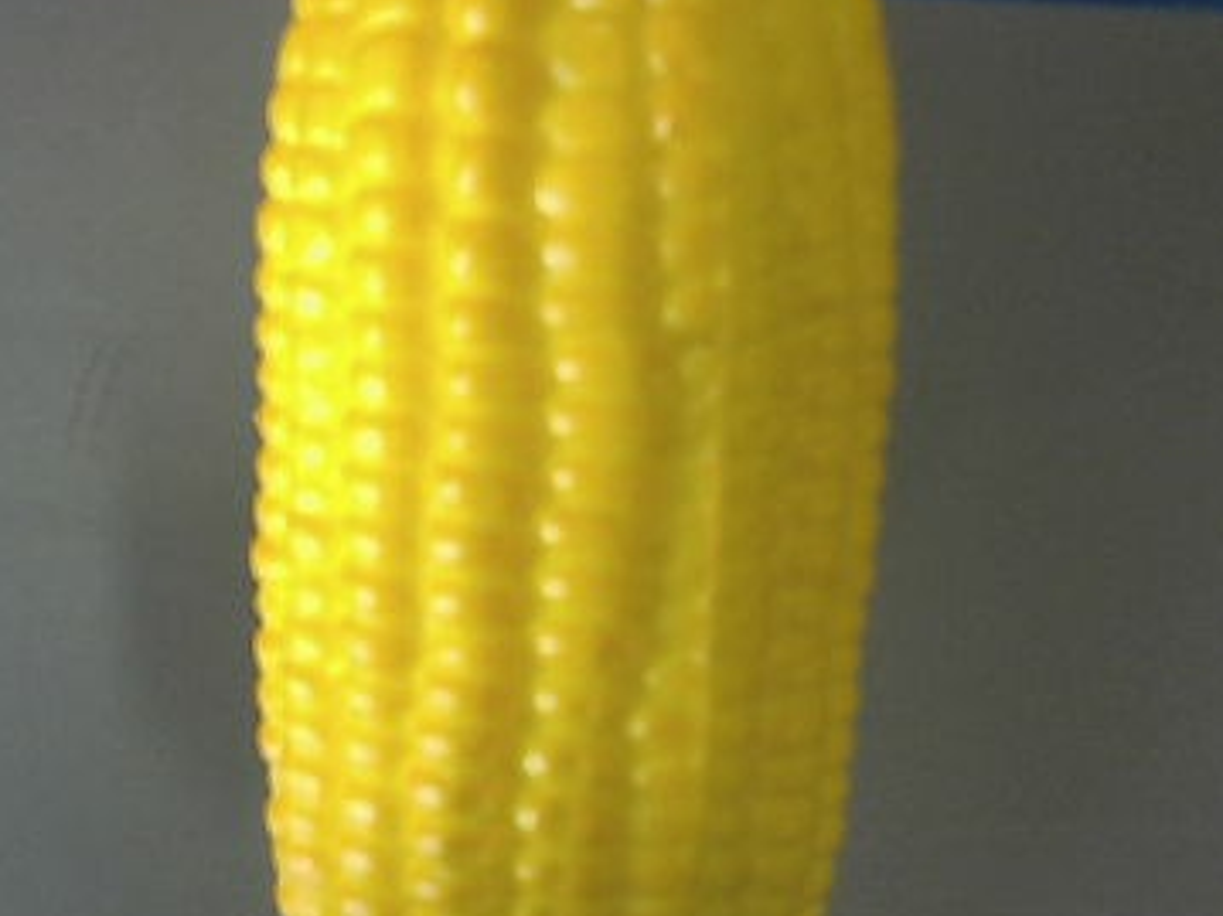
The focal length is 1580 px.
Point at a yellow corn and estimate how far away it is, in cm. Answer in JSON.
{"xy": [580, 209], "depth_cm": 10.7}
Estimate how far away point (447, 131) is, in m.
0.108
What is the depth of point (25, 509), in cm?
18.7
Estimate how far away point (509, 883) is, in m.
0.119
